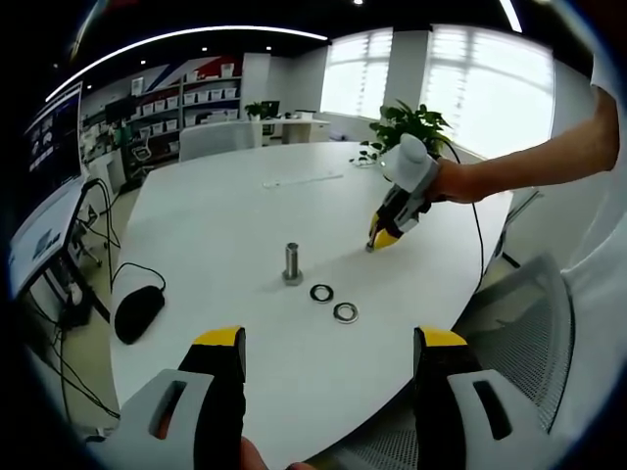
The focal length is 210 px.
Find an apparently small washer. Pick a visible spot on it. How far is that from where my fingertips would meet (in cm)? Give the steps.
Where the fingertips would meet: pixel (331, 336), depth ≈ 11.6 cm
Apparently small washer: pixel (340, 305), depth ≈ 29.3 cm
Ahead = object depth - fingertip depth = 29.3 - 11.6 = 17.7 cm
Right of the fingertips ≈ 1.8 cm
Down from the fingertips ≈ 4.0 cm
Straight-line distance = √(ahead² + right² + down²) = √(17.7² + 1.8² + 4.0²) = 18.2 cm
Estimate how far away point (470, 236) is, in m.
0.506
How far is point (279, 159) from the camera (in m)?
0.889
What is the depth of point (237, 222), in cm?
43.9
